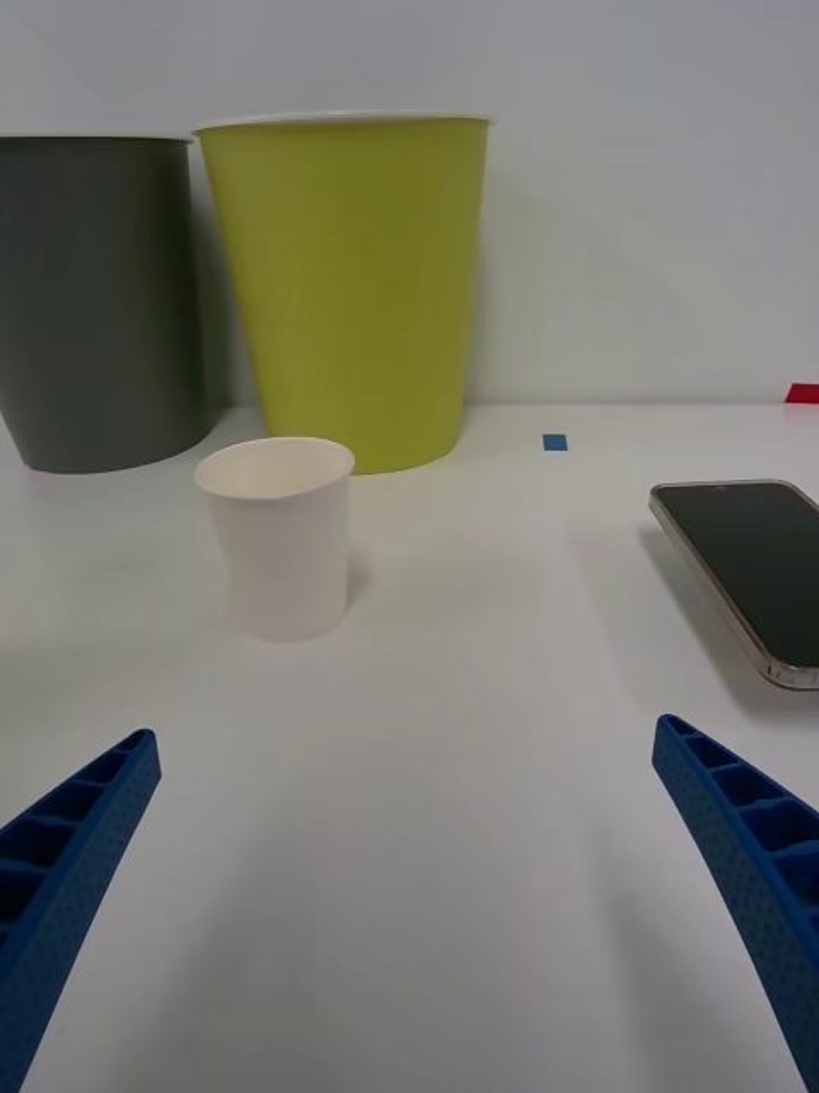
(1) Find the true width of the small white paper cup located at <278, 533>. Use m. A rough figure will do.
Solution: 0.06 m or so.
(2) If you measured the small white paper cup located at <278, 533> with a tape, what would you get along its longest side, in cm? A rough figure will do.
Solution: I'd put the small white paper cup located at <278, 533> at 10 cm.
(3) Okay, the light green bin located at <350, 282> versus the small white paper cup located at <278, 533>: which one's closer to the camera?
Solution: The closer one is the small white paper cup.
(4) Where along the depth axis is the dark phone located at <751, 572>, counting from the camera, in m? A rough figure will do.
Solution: Roughly 0.30 m.
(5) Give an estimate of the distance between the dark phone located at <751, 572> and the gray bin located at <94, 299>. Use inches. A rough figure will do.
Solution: 18 in or so.
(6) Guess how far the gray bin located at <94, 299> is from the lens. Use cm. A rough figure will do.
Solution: Somewhere near 46 cm.
